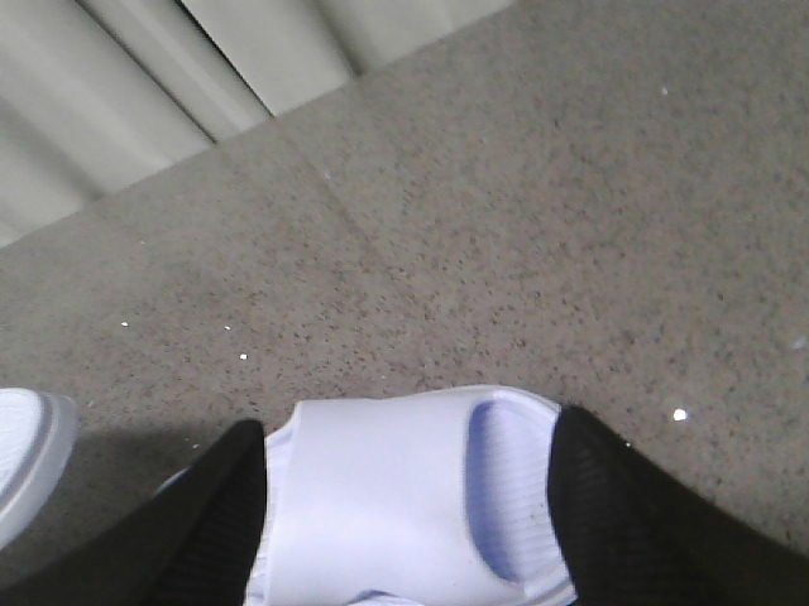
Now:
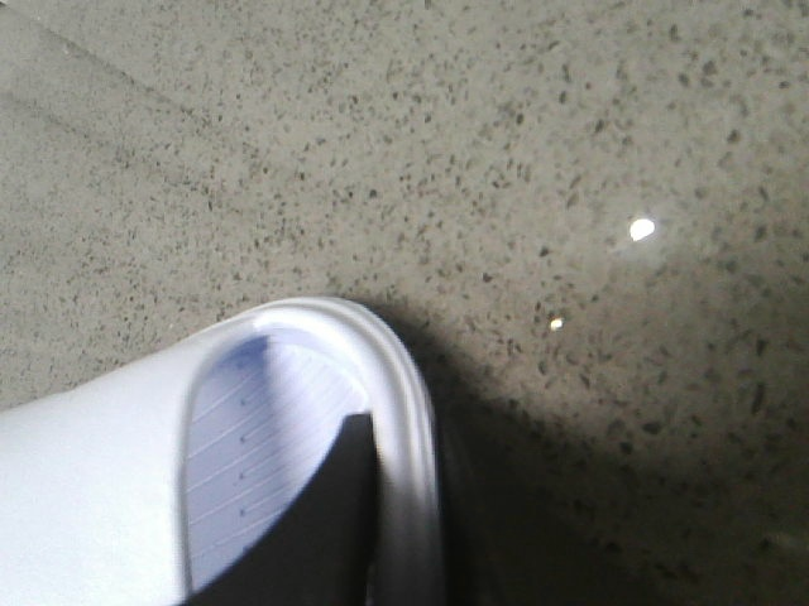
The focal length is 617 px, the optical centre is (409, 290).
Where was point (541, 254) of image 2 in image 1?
[627, 410]
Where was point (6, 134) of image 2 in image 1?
[260, 208]
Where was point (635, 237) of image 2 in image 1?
[675, 418]
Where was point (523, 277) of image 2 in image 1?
[616, 417]
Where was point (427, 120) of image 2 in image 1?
[579, 321]
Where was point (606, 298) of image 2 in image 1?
[655, 441]
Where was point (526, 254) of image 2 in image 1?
[619, 407]
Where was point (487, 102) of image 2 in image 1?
[615, 325]
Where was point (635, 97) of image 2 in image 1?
[692, 353]
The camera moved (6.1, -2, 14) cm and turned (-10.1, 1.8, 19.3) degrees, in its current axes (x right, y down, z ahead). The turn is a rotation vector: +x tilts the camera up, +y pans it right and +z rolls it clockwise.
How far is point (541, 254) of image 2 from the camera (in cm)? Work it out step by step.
Same point in image 1: (627, 410)
Lens distortion: small
With the camera's turn undone = (627, 410) rotated by (10.1, -1.8, -19.3) degrees = (613, 227)
Disparity in x = 613 − 541 = 72 px
Pixels from centre = 613 − 409 = 204 px
Depth = (focal length × move right − pixels from centre × move ahead) ÷ disparity = (617 × 6.1 − 204 × 14) ÷ 72 = (3763.7 − 2856) ÷ 72 = 907.7 ÷ 72 = 12.6 cm
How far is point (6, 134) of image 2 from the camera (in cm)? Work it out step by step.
Same point in image 1: (260, 208)
Lens distortion: small
With the camera's turn undone = (260, 208) rotated by (10.1, -1.8, -19.3) degrees = (196, 155)
Disparity in x = 196 − 6 = 190 px
Pixels from centre = 196 − 409 = -213 px
Depth = (focal length × move right − pixels from centre × move ahead) ÷ disparity = (617 × 6.1 − (-213) × 14) ÷ 190 = (3763.7 − (-2982)) ÷ 190 = 6745.7 ÷ 190 = 35.5 cm
